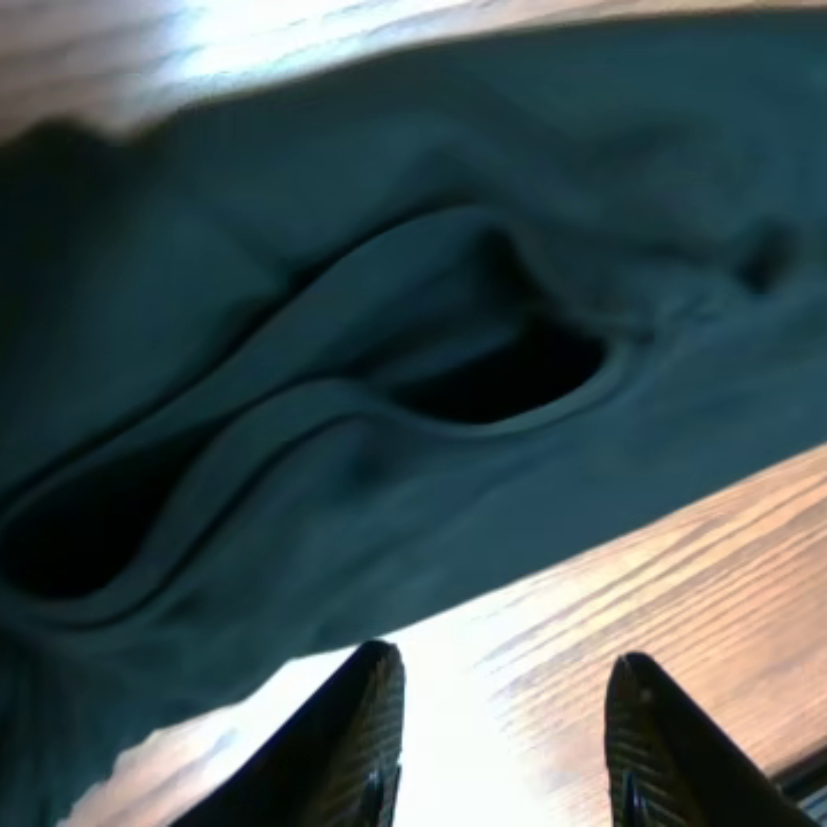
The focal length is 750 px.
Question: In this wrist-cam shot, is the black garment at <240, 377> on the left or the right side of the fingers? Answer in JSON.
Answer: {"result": "left"}

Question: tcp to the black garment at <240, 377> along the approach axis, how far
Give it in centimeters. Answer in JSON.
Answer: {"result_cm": 10.1}

